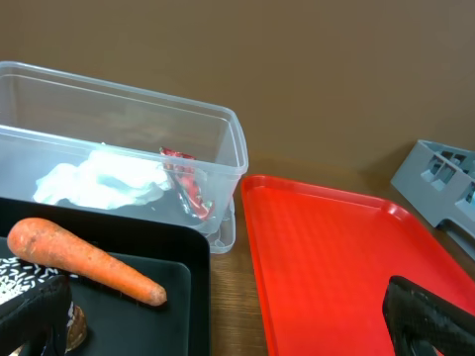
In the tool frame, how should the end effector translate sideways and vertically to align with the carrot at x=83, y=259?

12 centimeters to the left, 11 centimeters down.

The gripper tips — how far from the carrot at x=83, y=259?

22 centimeters.

